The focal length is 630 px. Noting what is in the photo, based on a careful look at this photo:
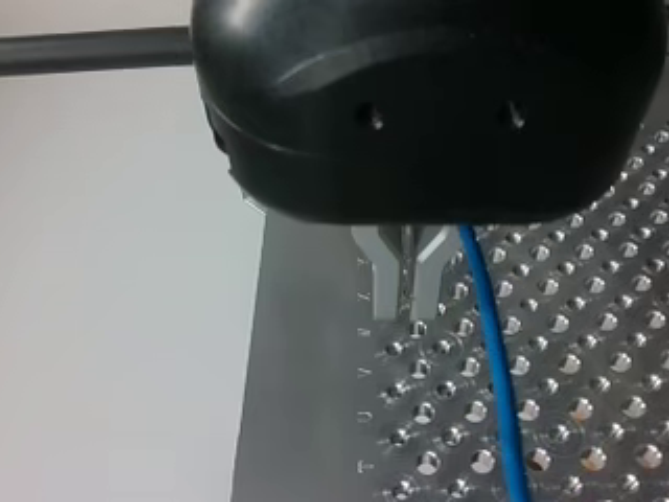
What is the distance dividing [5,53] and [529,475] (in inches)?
19.79

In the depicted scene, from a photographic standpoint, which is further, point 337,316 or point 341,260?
point 341,260

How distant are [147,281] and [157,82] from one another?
20.3 cm

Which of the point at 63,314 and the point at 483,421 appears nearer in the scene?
the point at 483,421

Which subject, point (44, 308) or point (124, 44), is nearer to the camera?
point (44, 308)

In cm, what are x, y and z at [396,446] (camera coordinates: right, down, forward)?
(2.3, 7.4, 23.7)

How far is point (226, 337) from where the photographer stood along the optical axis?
31.9 cm

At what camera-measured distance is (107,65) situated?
0.515 m

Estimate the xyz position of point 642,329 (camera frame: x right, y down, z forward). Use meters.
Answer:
(0.129, 0.033, 0.261)

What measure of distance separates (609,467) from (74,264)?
292 millimetres

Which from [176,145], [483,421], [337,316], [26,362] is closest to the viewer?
[483,421]

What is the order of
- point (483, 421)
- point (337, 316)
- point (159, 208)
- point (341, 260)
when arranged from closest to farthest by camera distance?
point (483, 421) → point (337, 316) → point (341, 260) → point (159, 208)

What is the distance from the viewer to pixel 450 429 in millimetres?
240

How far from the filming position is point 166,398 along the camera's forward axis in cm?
30.4

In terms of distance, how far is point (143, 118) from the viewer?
0.457m

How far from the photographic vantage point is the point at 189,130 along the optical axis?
442 mm

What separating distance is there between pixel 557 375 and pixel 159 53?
400 mm

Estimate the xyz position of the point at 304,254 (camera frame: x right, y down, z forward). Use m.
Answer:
(-0.015, 0.002, 0.308)

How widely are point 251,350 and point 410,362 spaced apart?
6.8 centimetres

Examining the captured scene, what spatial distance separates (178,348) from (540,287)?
17.8cm

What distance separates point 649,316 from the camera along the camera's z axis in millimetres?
267

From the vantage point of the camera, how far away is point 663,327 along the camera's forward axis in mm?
261

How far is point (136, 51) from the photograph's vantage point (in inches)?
20.14
